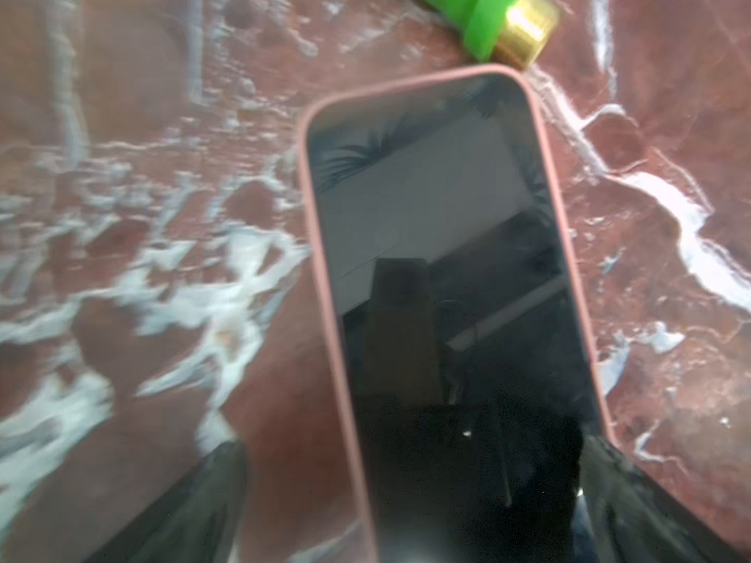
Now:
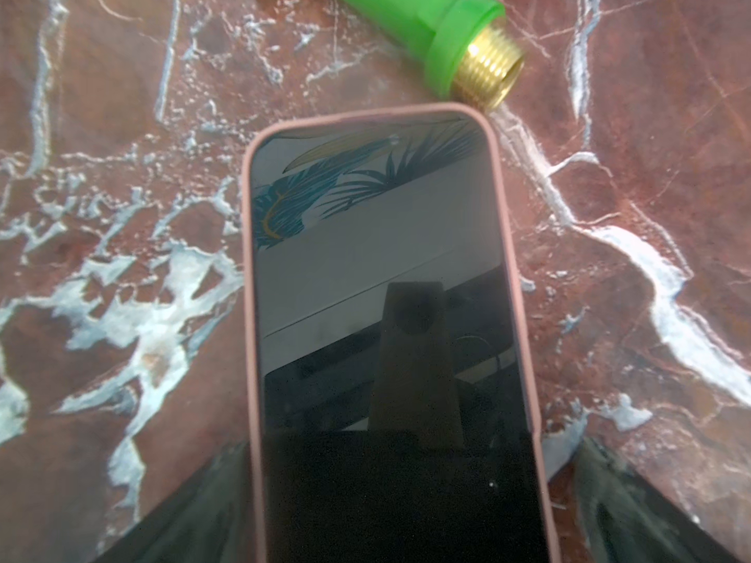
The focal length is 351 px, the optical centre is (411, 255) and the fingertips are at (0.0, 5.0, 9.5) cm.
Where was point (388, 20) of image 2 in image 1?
out of view
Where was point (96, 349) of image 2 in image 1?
[168, 333]
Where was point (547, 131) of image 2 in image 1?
[576, 86]
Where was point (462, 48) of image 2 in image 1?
[506, 10]
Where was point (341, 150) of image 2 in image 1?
[390, 119]
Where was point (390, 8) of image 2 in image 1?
out of view
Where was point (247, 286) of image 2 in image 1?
[315, 257]
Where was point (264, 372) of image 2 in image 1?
[342, 334]
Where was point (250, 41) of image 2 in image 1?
[279, 15]
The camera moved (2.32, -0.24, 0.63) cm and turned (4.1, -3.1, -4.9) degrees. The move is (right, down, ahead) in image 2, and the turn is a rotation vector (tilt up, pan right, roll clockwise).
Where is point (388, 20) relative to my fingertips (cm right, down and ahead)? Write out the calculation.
In image 1: out of view, so can't triangulate
Depth by eye ≈ 10.6 cm
Right of the camera ≈ -0.7 cm
Down from the camera ≈ -6.7 cm
From the fingertips = (right, down, depth) - fingertips = (-0.7, -6.7, 10.6) - (0.0, 5.0, 9.5) = (-0.7, -11.7, 1.1) cm
Would the fingertips close on that exact spot? no
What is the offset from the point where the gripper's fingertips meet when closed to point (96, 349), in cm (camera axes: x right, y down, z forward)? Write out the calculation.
In image 1: (168, 333)
Lens distortion: small
Corrected for the turn = (168, 333) rotated by (-4.1, 3.1, 4.9) degrees = (185, 336)
Parallax in x = 185 - 96 = 89 px
Pixels from centre = 185 - 411 = -226 px
Depth = (focal length · move right - pixels from centre · move ahead) / parallax = (351 · 2.32 - (-226) · 0.63) / 89 = (814.32 - (-142.38)) / 89 = 956.7 / 89 = 10.7 cm
Right of the camera ≈ -9.7 cm
Down from the camera ≈ 2.7 cm
From the fingertips = (right, down, depth) - fingertips = (-9.7, 2.7, 10.7) - (0.0, 5.0, 9.5) = (-9.7, -2.3, 1.2) cm
Would the fingertips close on that exact spot? no
